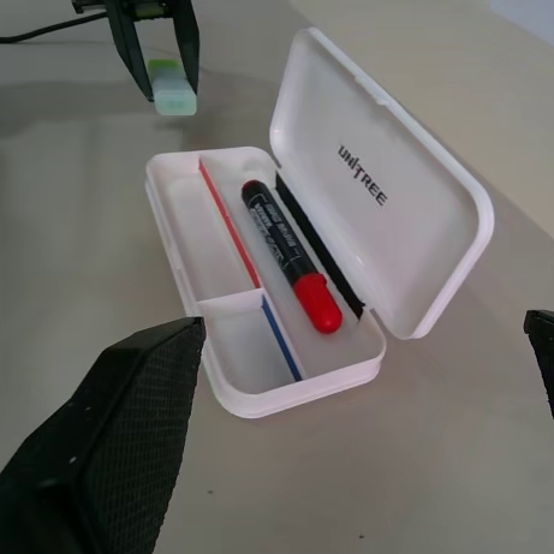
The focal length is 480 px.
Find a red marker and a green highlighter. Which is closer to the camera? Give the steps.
Red marker: pixel (308, 283), depth ~ 25.6 cm
Green highlighter: pixel (172, 90), depth ~ 31.1 cm
Comparison: 25.6 < 31.1
Closer: red marker
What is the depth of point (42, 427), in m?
0.061
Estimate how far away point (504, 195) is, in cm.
37.0
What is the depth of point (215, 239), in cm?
28.5
